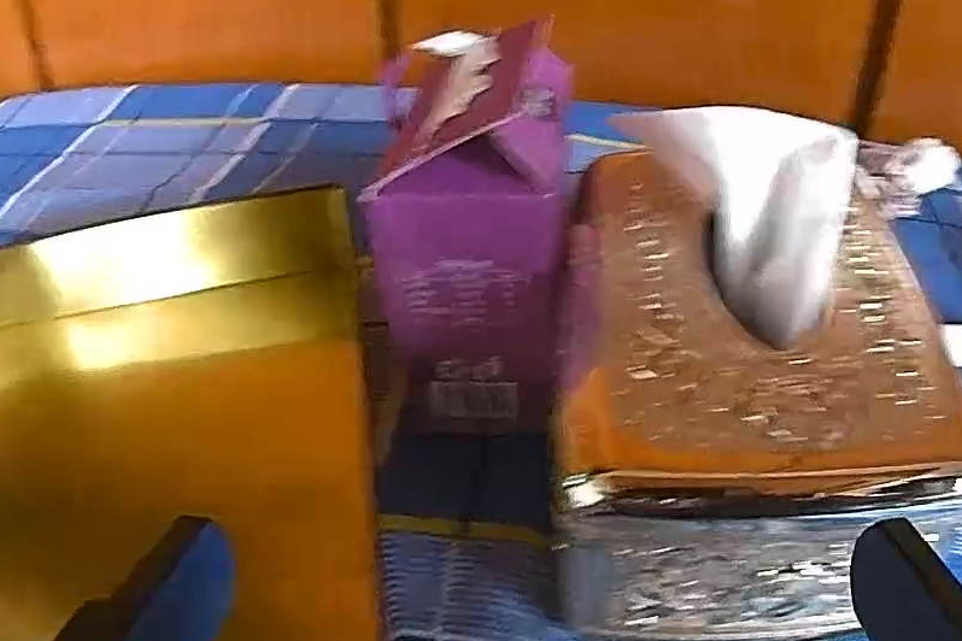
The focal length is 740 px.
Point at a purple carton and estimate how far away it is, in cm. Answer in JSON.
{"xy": [463, 204], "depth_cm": 22.8}
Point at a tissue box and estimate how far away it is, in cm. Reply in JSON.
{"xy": [725, 470], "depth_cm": 17.2}
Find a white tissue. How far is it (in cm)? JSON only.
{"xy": [778, 176], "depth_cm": 22.5}
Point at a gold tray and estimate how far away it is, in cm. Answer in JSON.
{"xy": [41, 399], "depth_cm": 31.0}
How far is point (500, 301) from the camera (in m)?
0.254
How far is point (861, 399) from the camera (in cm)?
18.2
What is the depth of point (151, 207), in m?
0.433
